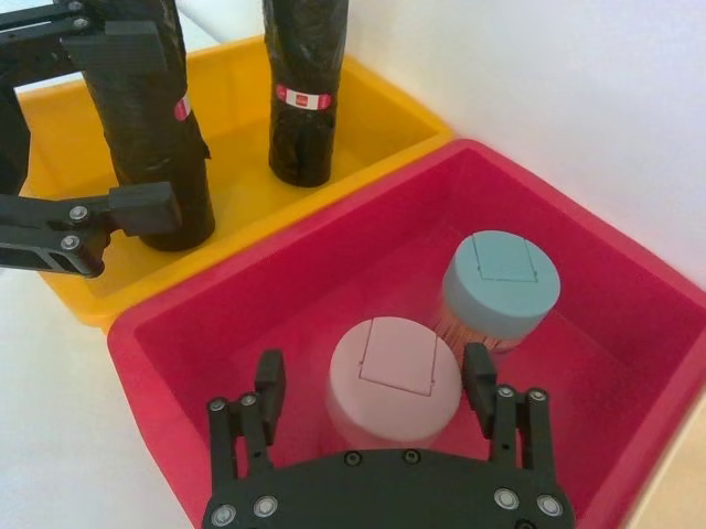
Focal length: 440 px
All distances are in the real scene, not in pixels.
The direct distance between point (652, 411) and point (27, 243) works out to 227 millimetres.
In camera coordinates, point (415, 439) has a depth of 142 millimetres.
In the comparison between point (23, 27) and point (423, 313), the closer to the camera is point (23, 27).
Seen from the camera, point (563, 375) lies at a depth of 250 millimetres.
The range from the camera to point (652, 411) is 171 millimetres.
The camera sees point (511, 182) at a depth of 258 millimetres.
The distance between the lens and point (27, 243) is 122 millimetres.
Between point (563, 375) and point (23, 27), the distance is 301 millimetres.
